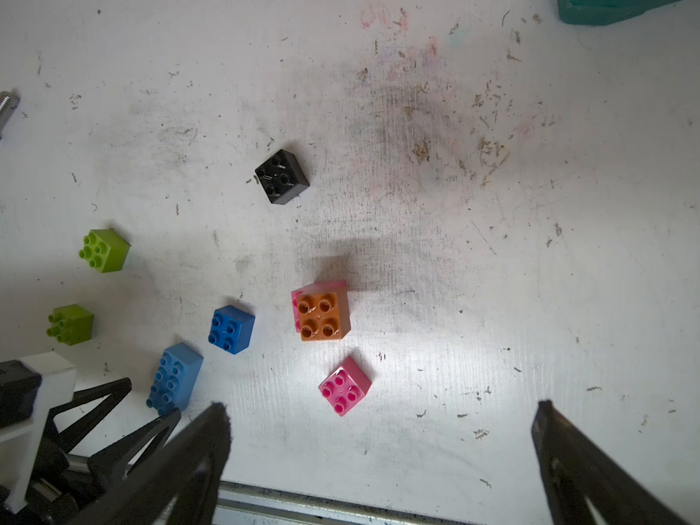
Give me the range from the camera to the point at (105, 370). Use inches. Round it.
Maybe 15 inches.
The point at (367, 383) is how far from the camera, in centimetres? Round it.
Looks like 26 centimetres.
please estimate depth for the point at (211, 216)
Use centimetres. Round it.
It's roughly 31 centimetres from the lens.
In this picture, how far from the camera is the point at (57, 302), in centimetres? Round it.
Around 39 centimetres.
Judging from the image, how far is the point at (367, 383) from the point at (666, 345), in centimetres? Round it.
The distance is about 23 centimetres.
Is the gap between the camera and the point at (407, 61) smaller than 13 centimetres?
no
